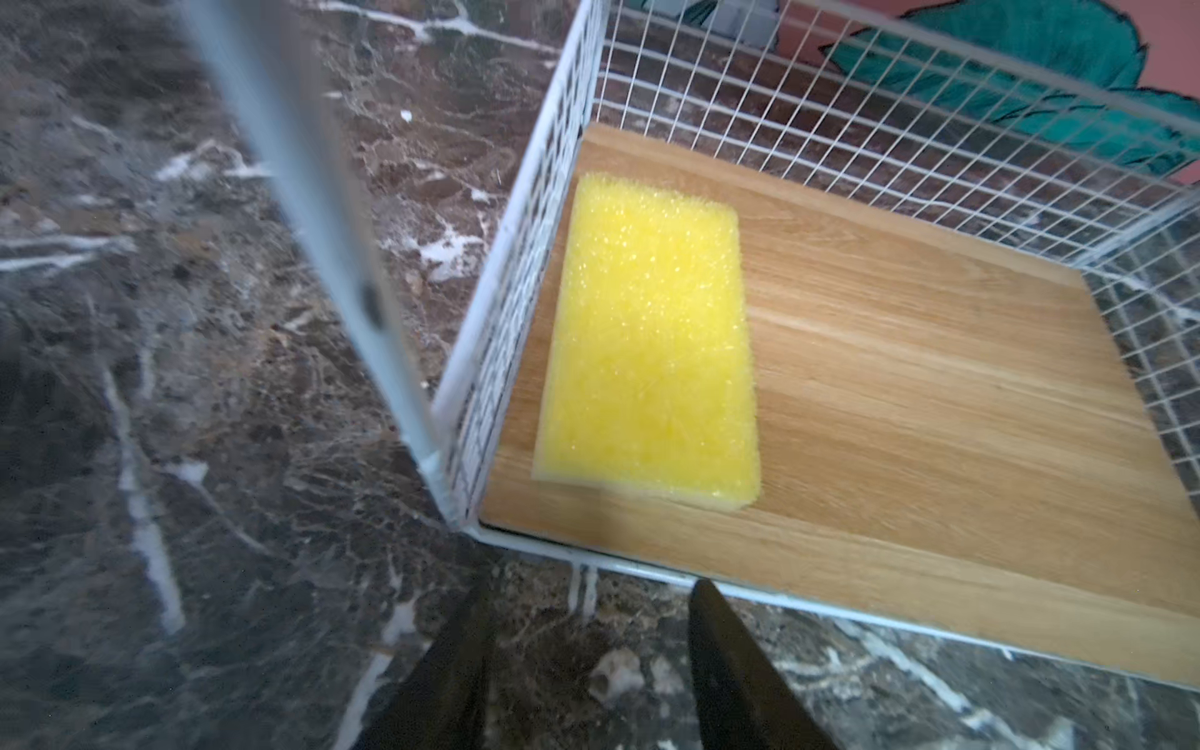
Q: So how far is the yellow sponge at (649,338) from the bottom board at (910,389)?
[A] 254 millimeters [B] 1060 millimeters [C] 518 millimeters [D] 124 millimeters
A: D
Q: What's the grasp width for the yellow sponge at (649,338)?
[A] 71 millimeters [B] 37 millimeters [C] 135 millimeters [D] 258 millimeters
A: A
Q: Tell me how far into the scene the yellow sponge at (649,338) sits, measured from the camera.
[A] 88 millimeters [B] 239 millimeters [C] 53 millimeters [D] 145 millimeters
A: D
